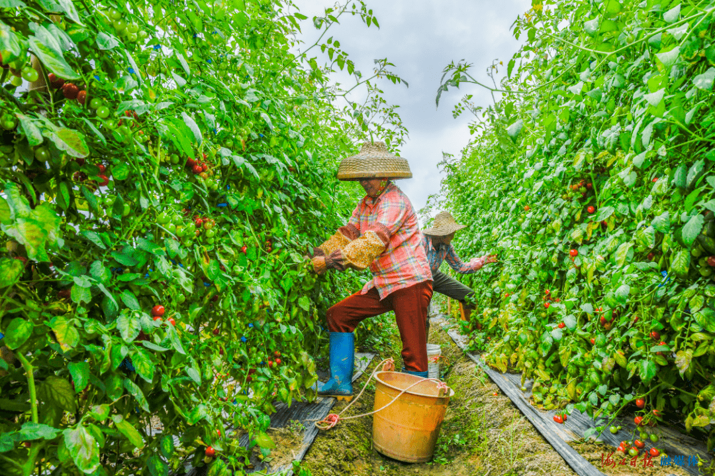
Where along the depth axis is the blue rubber boot near [339, 367], counting from the camera?
~271 centimeters
Where along the depth axis is the woven bamboo hat near [373, 164], counting from the camera?
~266 centimeters
Where along the depth axis is the farm worker in plaid shirt near [385, 260], counting from the camera?
~269 centimeters
